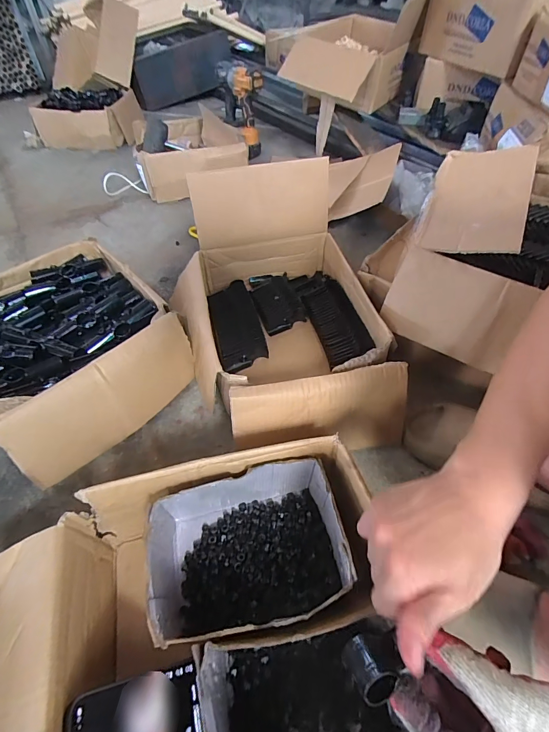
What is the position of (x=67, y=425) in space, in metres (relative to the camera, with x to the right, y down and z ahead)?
(-0.290, 0.083, 0.493)

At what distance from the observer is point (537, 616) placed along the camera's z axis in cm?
36.2

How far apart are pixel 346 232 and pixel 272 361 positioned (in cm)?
55.4

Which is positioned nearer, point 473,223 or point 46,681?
point 46,681

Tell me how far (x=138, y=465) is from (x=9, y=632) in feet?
0.787

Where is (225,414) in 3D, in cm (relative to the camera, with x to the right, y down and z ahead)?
(-8.5, 8.4, 60.7)

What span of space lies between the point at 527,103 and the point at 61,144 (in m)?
1.598

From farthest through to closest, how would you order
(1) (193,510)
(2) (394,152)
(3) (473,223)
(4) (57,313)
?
(2) (394,152) → (4) (57,313) → (3) (473,223) → (1) (193,510)

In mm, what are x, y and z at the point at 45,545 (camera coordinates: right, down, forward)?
(-230, 180, 353)

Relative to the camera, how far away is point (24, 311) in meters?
0.625

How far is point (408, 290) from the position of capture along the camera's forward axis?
54.7cm

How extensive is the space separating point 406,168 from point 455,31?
0.367m

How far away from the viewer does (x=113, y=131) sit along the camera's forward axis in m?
1.406

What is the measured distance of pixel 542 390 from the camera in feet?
0.957

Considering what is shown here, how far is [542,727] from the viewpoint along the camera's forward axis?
21.1 centimetres

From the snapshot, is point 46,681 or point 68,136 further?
point 68,136

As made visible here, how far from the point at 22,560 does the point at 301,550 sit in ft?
0.993

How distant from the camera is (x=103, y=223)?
104.7 cm

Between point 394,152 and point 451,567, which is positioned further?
point 394,152

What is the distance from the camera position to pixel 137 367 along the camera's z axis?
22.23 inches

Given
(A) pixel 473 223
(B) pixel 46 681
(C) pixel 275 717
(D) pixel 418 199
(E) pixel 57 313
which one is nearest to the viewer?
(B) pixel 46 681

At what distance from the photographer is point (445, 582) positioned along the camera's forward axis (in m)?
0.247

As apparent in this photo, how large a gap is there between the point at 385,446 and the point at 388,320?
209mm
